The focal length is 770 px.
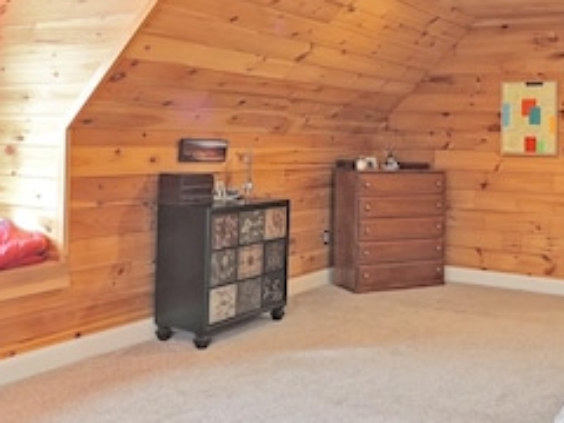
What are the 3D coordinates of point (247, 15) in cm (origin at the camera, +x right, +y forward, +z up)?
(-18, 423, 110)

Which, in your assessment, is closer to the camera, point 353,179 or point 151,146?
point 151,146

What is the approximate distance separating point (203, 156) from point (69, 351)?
143 cm

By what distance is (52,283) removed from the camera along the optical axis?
4.17 m

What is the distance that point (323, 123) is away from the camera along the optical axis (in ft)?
19.9

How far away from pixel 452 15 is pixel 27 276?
3.55 meters

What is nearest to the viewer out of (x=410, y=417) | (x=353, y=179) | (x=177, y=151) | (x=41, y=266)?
(x=410, y=417)

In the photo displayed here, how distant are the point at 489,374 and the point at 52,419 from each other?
2.11m

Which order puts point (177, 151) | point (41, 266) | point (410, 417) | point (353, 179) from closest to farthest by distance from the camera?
point (410, 417) → point (41, 266) → point (177, 151) → point (353, 179)

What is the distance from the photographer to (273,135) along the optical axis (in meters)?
5.64

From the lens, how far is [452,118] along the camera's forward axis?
642cm

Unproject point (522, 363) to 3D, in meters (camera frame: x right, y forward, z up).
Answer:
(1.31, 4.21, -0.81)

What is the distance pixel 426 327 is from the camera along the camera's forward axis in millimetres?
4995

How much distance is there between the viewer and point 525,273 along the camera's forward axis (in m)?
6.16

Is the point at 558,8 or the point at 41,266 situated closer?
the point at 41,266

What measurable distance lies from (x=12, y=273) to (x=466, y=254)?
12.4 feet

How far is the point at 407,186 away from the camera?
605cm

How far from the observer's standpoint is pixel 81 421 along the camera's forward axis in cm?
348

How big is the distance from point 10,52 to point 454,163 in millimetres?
3680

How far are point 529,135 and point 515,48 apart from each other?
72cm

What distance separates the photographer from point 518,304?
5.64m

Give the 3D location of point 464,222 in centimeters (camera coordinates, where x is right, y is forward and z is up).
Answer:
(154, 644, -8)

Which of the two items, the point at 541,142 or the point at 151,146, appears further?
the point at 541,142
